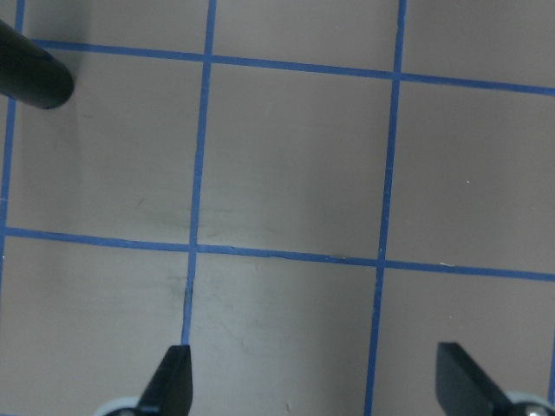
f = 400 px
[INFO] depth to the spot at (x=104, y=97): 503 mm
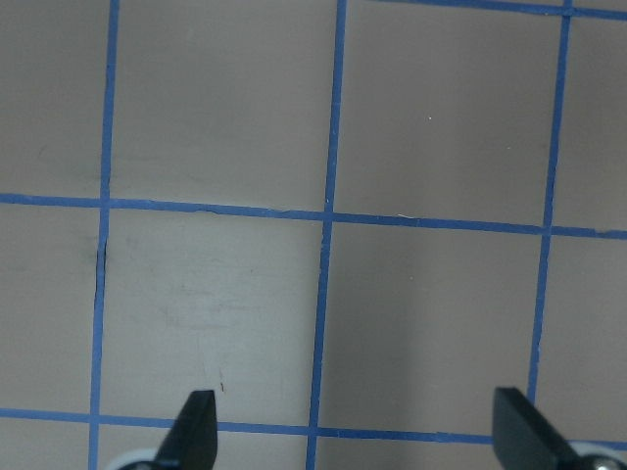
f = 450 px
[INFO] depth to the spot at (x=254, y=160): 490 mm
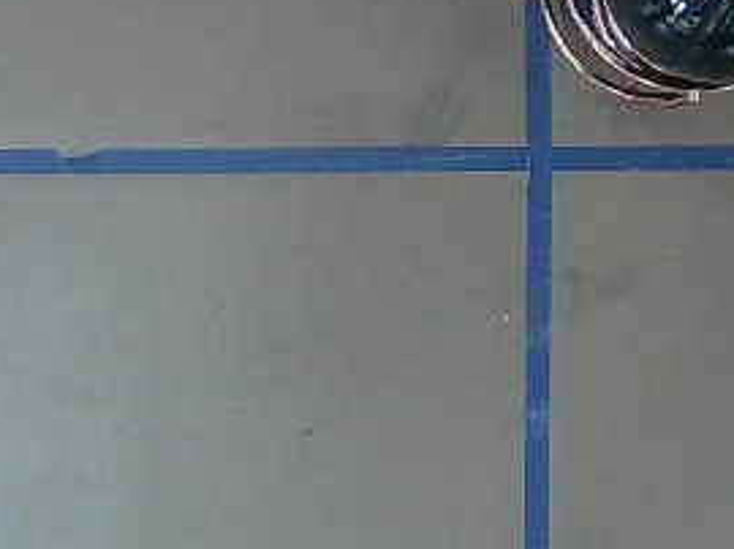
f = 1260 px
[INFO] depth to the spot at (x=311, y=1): 496 mm
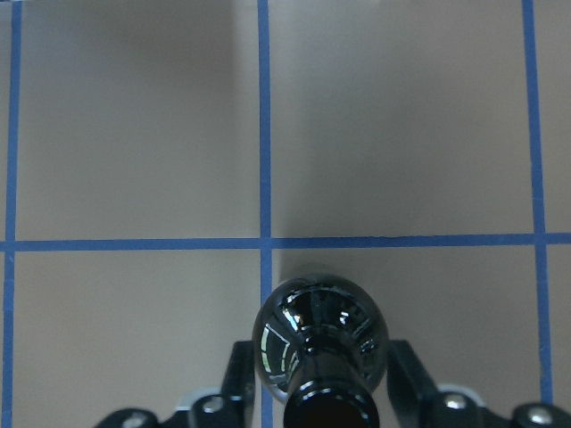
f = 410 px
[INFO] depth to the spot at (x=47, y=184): 382 mm
